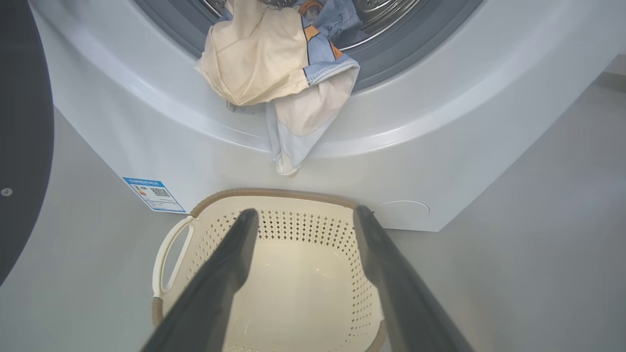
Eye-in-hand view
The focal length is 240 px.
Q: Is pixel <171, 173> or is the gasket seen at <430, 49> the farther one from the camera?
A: Pixel <171, 173>
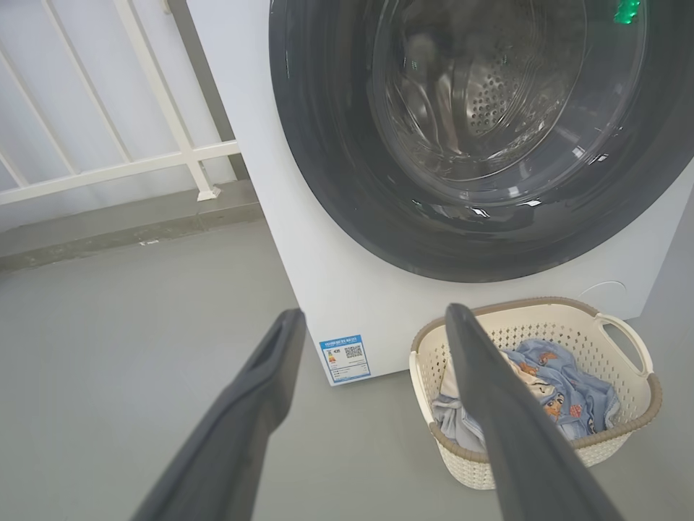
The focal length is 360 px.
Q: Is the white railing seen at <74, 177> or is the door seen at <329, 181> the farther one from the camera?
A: The white railing
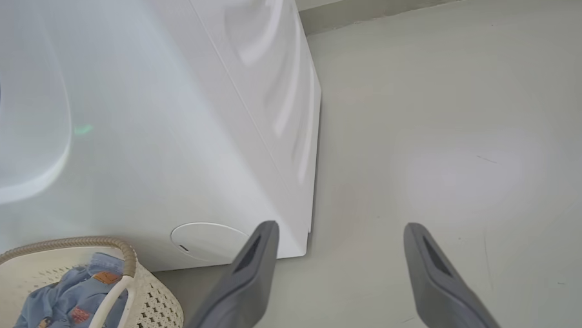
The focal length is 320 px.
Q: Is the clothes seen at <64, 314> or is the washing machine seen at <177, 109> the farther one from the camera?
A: The clothes
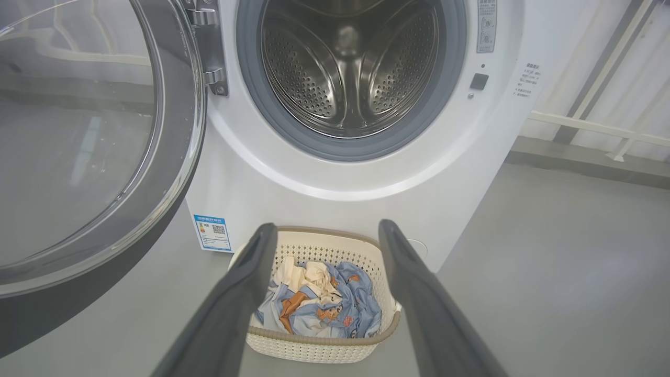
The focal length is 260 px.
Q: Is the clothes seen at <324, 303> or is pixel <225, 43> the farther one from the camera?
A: The clothes seen at <324, 303>
